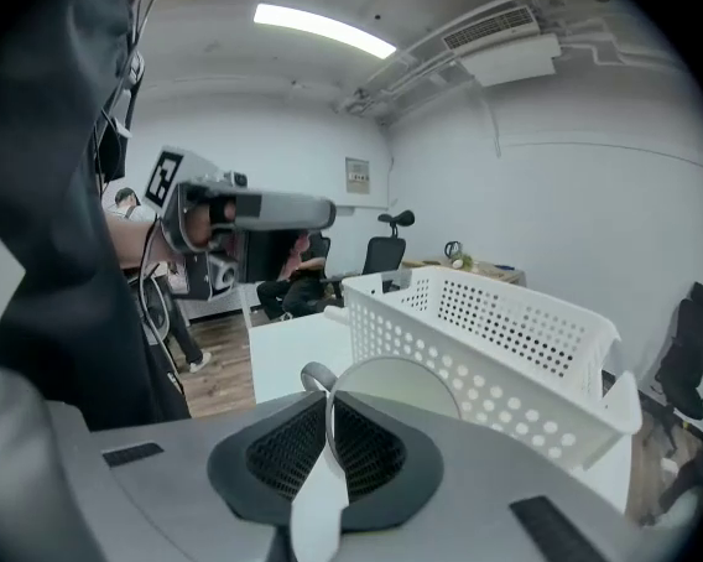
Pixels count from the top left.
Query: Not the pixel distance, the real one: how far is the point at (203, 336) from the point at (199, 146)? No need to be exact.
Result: 230 centimeters
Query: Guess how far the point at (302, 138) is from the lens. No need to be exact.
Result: 221 centimeters
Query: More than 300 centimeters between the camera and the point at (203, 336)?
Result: no
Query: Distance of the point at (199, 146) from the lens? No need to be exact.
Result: 156 centimeters
